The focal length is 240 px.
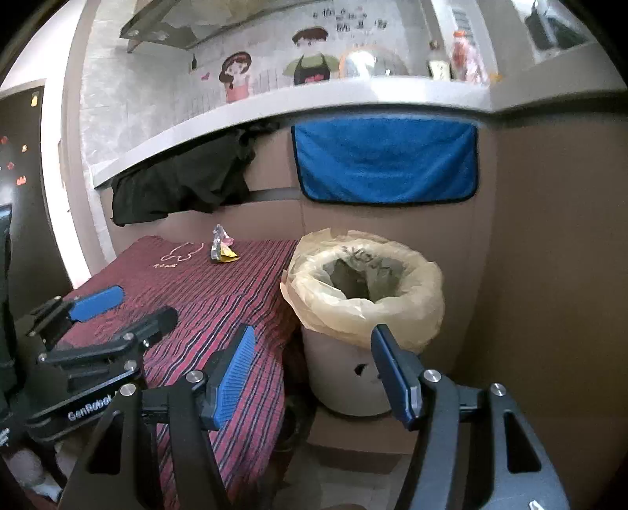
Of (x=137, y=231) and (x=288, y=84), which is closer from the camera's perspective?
(x=137, y=231)

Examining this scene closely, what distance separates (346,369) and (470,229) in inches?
14.51

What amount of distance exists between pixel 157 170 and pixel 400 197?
64.7 centimetres

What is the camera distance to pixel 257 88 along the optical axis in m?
0.90

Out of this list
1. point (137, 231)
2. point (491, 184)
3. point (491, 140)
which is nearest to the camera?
point (491, 140)

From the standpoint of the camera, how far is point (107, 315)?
32.2cm

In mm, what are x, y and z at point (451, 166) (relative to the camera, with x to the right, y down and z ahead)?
(259, -185, 368)

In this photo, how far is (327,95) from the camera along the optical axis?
0.36 metres

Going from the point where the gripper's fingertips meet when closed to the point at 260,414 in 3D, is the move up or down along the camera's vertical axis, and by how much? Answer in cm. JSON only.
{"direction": "down", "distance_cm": 15.2}

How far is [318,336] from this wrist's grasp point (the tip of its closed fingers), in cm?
21.0

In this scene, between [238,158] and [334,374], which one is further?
[238,158]

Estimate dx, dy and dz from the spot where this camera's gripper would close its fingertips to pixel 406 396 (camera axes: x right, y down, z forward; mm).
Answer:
(30, 7, -62)

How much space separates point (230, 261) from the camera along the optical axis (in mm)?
480

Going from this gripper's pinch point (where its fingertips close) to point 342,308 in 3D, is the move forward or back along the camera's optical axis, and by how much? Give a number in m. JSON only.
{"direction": "forward", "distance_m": 0.160}

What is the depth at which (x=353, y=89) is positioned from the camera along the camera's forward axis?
1.134 ft

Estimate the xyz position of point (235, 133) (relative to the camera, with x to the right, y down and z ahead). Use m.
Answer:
(-0.164, -0.282, 0.443)

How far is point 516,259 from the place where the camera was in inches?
11.88

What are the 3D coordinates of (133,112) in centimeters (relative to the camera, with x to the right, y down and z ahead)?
(-90.7, -77.9, 77.4)

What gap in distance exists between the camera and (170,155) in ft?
1.76

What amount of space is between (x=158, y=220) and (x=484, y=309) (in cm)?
94.0

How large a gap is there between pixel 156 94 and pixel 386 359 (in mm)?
1548

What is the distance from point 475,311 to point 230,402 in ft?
1.94

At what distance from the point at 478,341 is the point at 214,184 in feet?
2.33

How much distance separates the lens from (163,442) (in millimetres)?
159

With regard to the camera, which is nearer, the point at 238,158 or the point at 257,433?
the point at 257,433

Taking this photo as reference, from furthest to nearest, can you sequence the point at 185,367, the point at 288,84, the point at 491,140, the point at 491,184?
the point at 288,84
the point at 491,184
the point at 491,140
the point at 185,367

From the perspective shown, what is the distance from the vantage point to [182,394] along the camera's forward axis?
0.06 meters
